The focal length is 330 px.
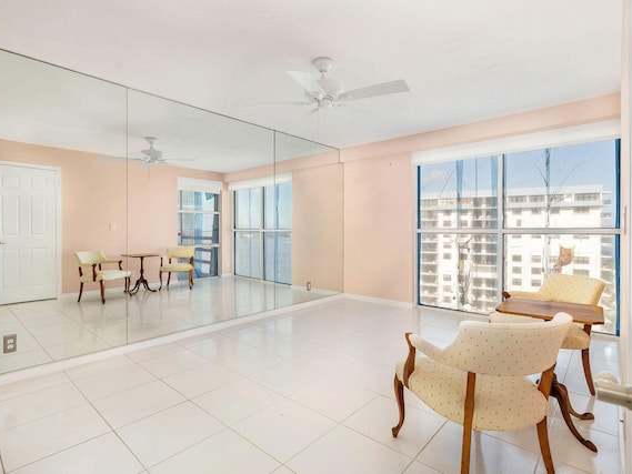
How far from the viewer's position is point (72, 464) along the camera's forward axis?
179cm

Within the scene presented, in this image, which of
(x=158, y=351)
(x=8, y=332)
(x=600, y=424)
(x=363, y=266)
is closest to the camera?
(x=600, y=424)

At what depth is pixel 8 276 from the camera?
9.02 feet

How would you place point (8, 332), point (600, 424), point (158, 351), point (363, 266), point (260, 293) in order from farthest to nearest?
point (363, 266) → point (260, 293) → point (158, 351) → point (8, 332) → point (600, 424)

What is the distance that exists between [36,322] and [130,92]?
2.38 metres

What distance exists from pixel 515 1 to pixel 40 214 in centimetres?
406

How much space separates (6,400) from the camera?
7.98 ft

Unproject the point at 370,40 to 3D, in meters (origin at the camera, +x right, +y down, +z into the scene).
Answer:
(0.43, -1.56, 2.63)

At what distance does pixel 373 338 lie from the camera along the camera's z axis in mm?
3877

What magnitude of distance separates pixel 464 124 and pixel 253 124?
2930 mm

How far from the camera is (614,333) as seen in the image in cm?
386

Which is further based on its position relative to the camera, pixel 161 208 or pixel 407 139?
pixel 407 139

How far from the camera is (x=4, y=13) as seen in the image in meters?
2.23

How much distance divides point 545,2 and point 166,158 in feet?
11.6

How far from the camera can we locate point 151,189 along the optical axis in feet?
11.5

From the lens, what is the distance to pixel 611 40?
8.74 ft

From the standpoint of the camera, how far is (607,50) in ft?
9.17

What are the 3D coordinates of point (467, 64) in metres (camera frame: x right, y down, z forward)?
(1.37, -1.57, 3.03)

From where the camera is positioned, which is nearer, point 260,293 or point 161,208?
point 161,208

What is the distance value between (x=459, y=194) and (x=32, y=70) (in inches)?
200

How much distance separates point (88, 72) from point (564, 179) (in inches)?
210

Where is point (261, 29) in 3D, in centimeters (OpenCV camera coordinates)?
(-41, -155, 246)

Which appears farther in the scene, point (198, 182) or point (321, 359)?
point (198, 182)
